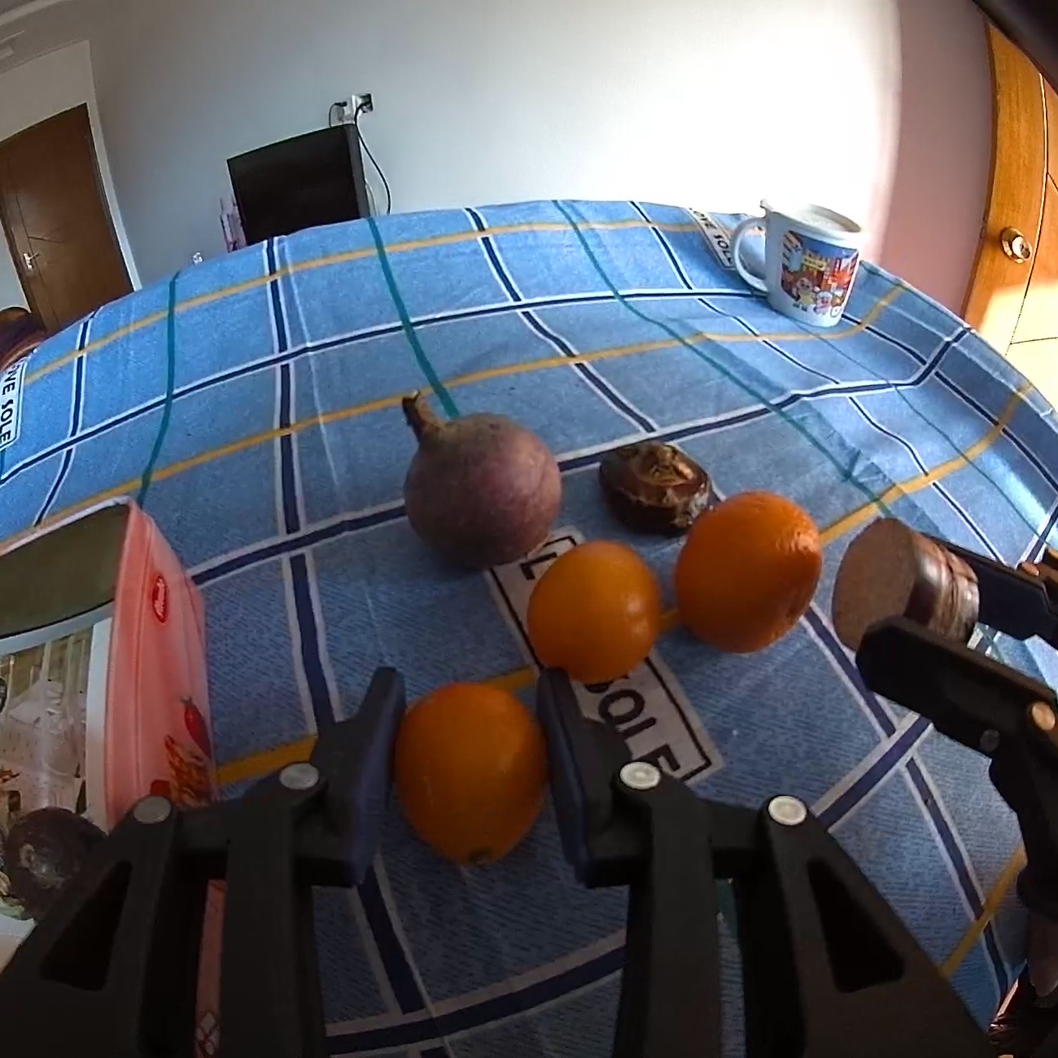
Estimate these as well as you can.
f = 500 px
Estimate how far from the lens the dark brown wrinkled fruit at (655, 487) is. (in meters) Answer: It's about 0.156 m away.
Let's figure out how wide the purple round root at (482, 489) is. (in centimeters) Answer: 4.6 cm
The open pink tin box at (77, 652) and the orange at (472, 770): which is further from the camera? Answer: Looks like the open pink tin box.
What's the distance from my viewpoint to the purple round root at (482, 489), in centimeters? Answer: Depth: 13.5 cm.
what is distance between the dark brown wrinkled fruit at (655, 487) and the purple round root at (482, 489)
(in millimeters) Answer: Best guess: 62 mm.
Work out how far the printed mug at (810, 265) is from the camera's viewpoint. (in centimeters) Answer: Close to 27.2 cm.
